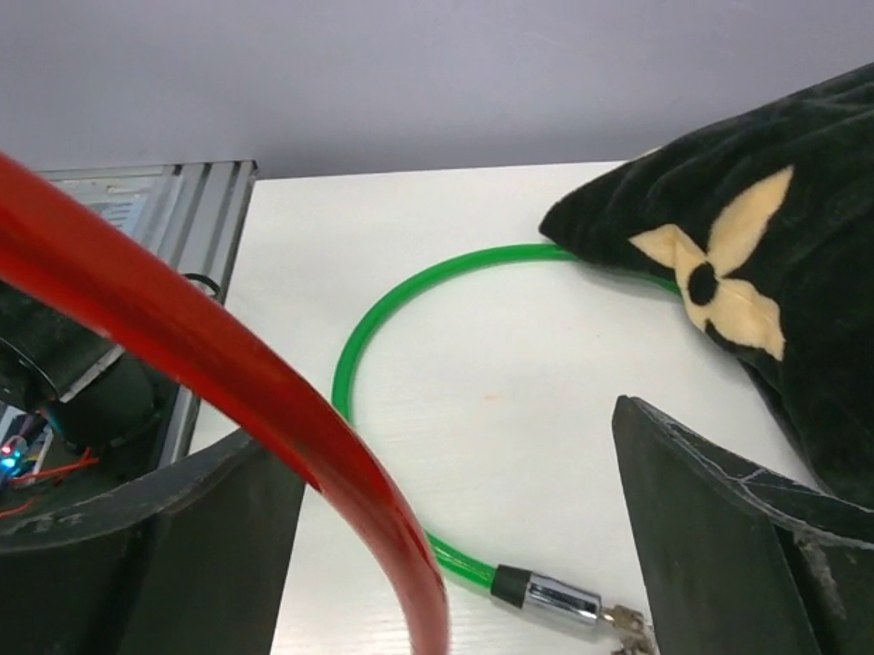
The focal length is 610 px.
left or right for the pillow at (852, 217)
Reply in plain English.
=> Pretty sure it's right.
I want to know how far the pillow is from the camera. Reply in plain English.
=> Estimated at 34.0cm.
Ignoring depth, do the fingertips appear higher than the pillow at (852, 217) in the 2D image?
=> No.
